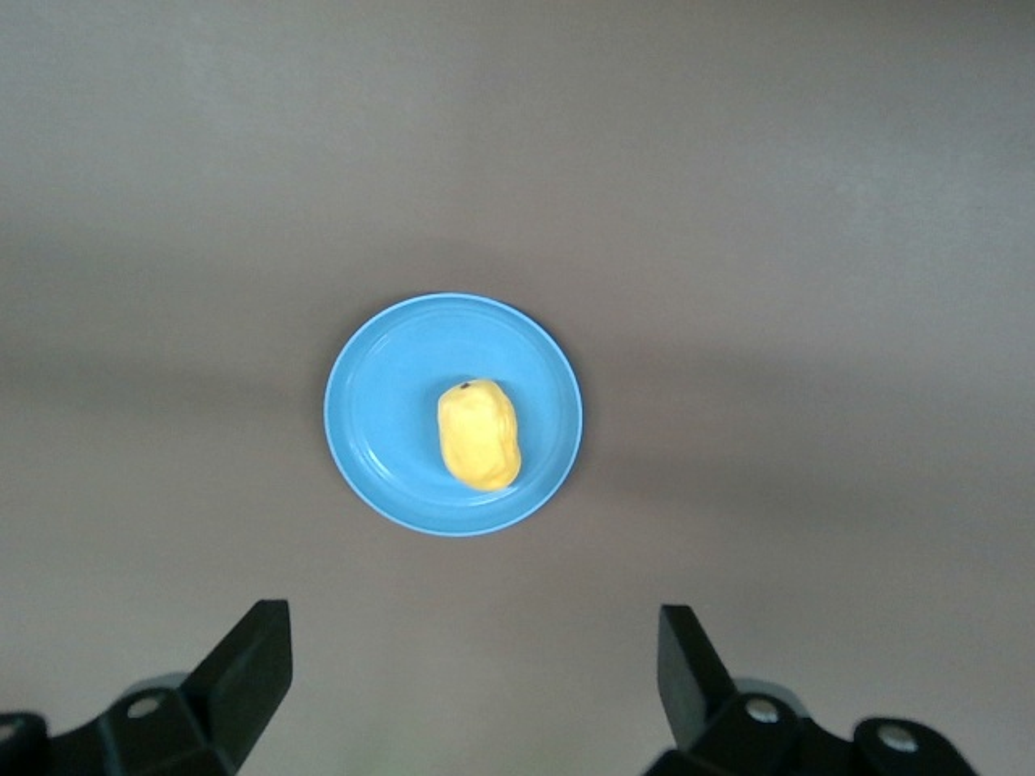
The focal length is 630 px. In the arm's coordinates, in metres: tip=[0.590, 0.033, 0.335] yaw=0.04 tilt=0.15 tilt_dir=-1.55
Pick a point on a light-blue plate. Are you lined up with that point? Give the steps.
Light-blue plate: at (429, 343)
Where the gripper would land: (503, 353)
Offset right in the image: about -0.058 m
Offset up in the image: about 0.008 m
Image right, in the arm's axes = (cos(yaw), sin(yaw)) = (cos(0.04), sin(0.04)) = (0.999, 0.040)
Image up, in the arm's axes = (-sin(yaw), cos(yaw)) = (-0.040, 0.999)
Move = offset right * image right + offset up * image up = -0.058 * (0.999, 0.040) + 0.008 * (-0.040, 0.999) = (-0.058, 0.006) m
Goal = tip + move = (0.590, 0.033) + (-0.058, 0.006) = (0.532, 0.039) m
Length of the move = sqrt((-0.058)^2 + 0.006^2) = 0.058 m
Lined up (within 0.02 m)? 0.058 >= 0.02, so no
